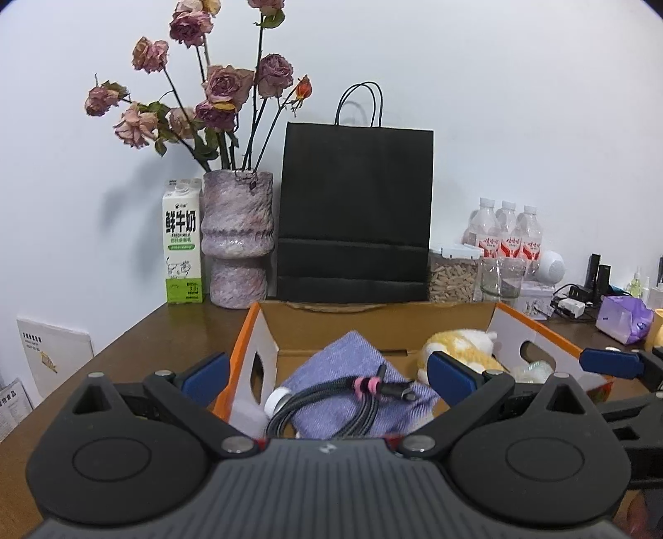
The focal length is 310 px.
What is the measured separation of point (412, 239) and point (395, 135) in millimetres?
180

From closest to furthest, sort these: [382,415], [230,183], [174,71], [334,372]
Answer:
[382,415] → [334,372] → [230,183] → [174,71]

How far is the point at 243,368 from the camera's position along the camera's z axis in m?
0.23

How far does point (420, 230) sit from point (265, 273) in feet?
0.95

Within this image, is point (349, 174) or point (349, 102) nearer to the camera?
point (349, 174)

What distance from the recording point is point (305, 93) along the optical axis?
364mm

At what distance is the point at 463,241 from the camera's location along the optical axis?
0.63 m

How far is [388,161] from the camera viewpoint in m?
0.49

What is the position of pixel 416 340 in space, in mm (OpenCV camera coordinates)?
(116, 83, 395)

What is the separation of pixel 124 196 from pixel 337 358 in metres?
0.64

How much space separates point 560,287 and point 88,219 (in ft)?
4.08

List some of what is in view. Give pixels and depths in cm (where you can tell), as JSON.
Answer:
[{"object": "milk carton", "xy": [182, 240], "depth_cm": 52.5}, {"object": "black paper bag", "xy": [352, 215], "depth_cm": 50.7}, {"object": "pink tie", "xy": [358, 386]}, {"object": "yellow-and-white plush toy", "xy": [455, 344], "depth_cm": 29.8}, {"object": "purple cloth", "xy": [331, 364], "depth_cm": 28.0}]

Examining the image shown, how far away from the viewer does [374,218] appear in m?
0.51

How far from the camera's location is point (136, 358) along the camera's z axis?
1.111ft

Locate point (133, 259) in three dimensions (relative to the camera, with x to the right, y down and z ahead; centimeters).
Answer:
(-46.5, -4.4, 63.2)

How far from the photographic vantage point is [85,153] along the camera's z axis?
56.5cm

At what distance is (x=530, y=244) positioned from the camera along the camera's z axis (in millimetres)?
584

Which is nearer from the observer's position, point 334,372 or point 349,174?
point 334,372
